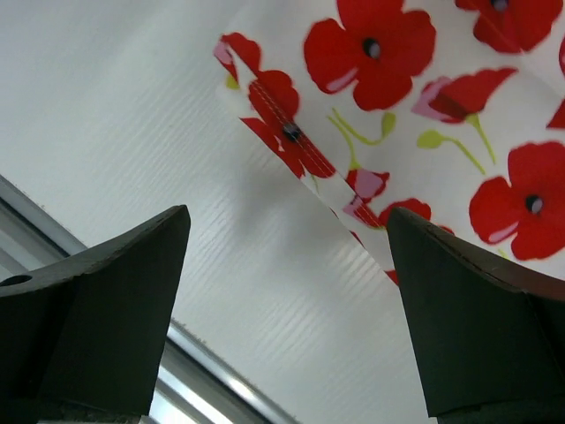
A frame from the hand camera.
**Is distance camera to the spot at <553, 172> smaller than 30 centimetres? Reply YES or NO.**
YES

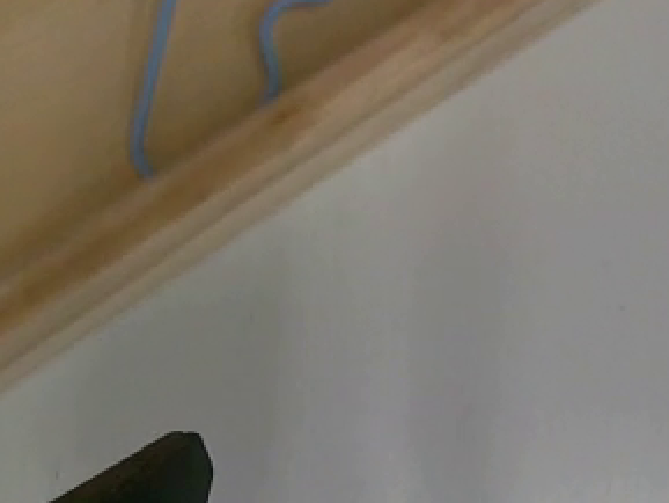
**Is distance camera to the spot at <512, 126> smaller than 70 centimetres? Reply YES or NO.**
YES

